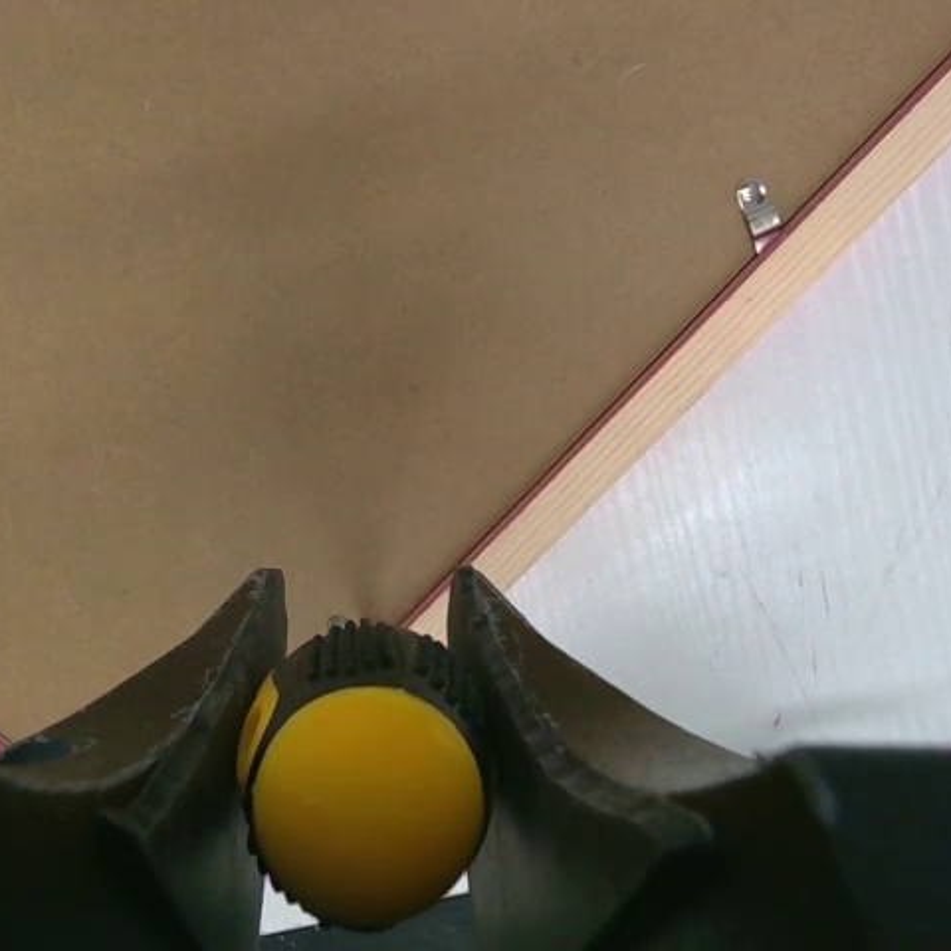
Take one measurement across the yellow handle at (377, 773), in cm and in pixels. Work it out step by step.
Actual span ≈ 2.6 cm
Edge pixels: (242, 785), (485, 764)
Span in pixels = sqrt((485 - 242)^2 + (785 - 764)^2) = 244 px
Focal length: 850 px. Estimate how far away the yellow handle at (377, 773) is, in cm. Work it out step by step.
Depth = focal length * actual span / span in pixels = 850 * 2.6 / 244 = 9.1 cm
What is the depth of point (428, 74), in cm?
23.1
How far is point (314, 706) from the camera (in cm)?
9.0
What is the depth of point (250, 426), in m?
0.261
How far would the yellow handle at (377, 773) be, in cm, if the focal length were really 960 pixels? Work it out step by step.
Depth = focal length * actual span / span in pixels = 960 * 2.6 / 244 = 10.2 cm
